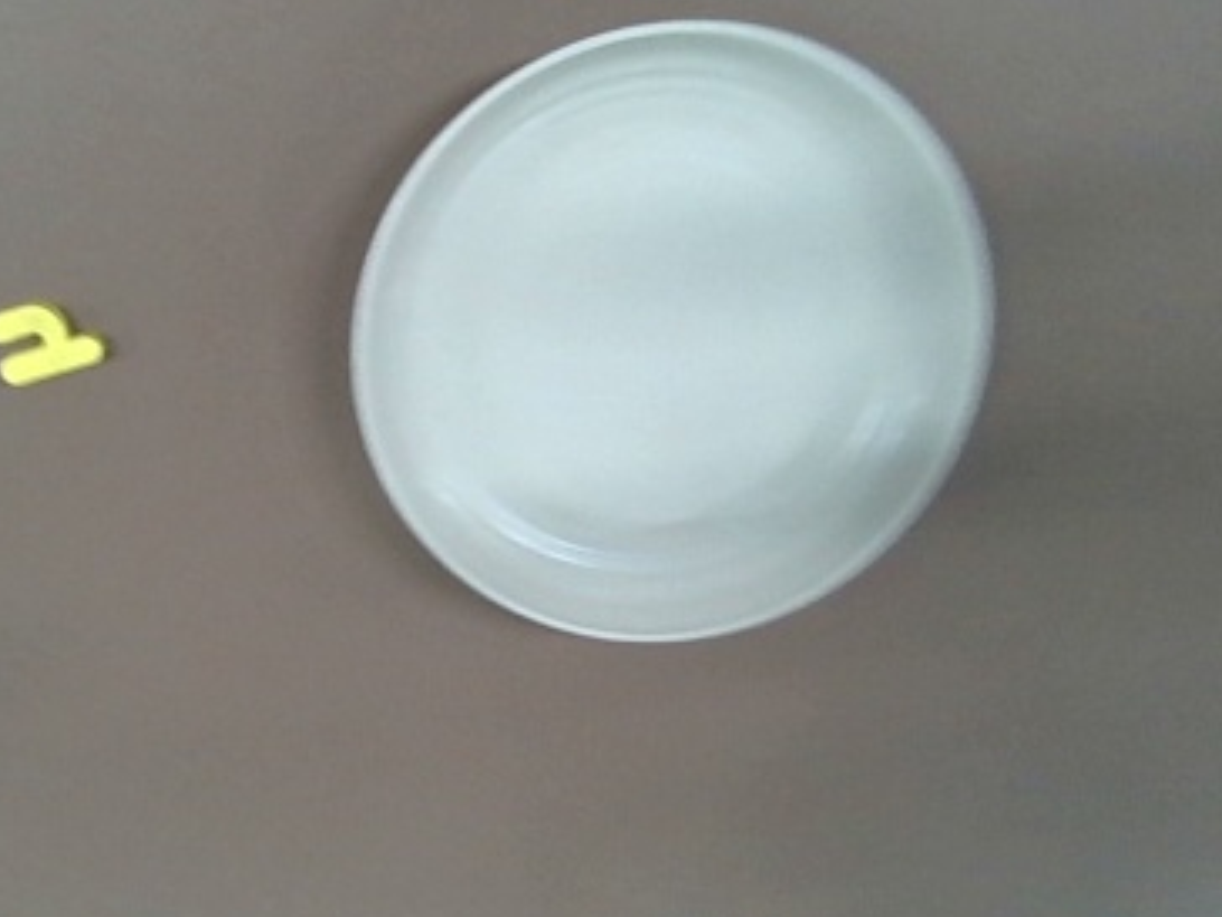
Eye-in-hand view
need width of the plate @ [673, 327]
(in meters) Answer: 0.199
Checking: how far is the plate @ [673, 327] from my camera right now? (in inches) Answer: 16.6
